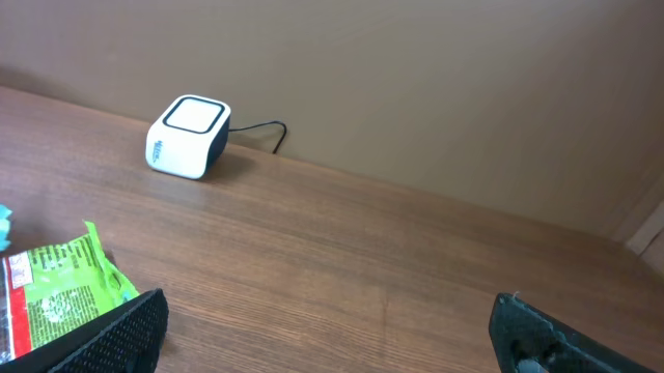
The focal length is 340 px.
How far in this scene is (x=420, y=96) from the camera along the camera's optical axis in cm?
55.9

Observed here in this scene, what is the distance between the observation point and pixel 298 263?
375mm

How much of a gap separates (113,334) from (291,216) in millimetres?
385

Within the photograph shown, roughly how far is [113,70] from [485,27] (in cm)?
63.3

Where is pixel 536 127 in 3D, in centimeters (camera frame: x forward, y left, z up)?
(55.8, -34.7, 9.6)

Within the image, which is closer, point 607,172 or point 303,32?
point 303,32

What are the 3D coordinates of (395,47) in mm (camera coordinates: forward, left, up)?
(531, -106, 219)

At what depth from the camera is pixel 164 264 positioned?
1.083 ft

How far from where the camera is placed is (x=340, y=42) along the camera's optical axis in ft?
1.766

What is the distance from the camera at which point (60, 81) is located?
0.620 m

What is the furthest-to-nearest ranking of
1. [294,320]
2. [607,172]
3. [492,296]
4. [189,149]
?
[607,172]
[189,149]
[492,296]
[294,320]

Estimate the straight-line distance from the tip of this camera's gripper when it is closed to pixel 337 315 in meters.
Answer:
0.245

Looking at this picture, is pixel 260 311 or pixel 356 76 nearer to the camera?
pixel 260 311

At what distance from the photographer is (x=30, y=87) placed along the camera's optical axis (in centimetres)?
63.2

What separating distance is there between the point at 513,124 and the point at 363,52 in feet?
0.911

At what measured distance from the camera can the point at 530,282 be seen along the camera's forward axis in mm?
442

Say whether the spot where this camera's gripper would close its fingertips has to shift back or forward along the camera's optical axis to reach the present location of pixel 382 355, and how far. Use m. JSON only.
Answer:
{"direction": "forward", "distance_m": 0.198}

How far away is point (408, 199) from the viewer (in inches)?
22.93

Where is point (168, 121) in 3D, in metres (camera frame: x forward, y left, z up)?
(0.481, 0.230, 0.091)

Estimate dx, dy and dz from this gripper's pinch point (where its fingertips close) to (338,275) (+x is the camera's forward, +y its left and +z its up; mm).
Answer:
(279, -11, -65)

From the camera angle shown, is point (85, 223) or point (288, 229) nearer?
point (85, 223)

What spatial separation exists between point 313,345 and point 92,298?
0.178 meters

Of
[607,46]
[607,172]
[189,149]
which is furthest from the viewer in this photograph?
[607,172]

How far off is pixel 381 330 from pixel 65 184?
1.333 ft

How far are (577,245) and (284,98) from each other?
56.2 centimetres

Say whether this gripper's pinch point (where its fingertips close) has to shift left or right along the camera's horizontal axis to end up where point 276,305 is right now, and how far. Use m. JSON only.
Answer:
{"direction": "left", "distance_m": 0.049}

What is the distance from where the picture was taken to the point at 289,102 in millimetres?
588
